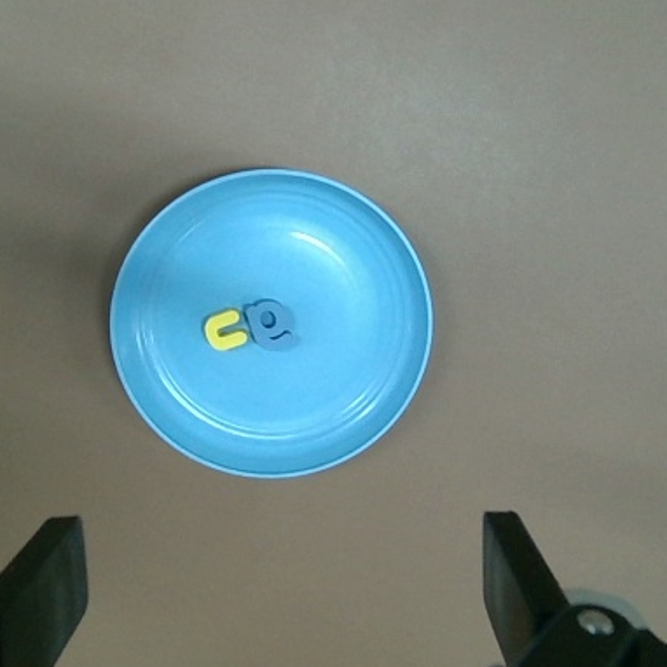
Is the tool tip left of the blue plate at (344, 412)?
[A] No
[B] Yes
[B]
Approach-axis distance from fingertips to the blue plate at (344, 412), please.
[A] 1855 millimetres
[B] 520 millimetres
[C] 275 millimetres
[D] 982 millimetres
[C]
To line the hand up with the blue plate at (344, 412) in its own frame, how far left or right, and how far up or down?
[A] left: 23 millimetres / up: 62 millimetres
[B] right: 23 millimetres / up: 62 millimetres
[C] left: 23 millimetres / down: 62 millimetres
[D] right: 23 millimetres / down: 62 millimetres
[D]
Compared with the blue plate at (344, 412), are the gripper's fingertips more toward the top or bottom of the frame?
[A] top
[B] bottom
[B]
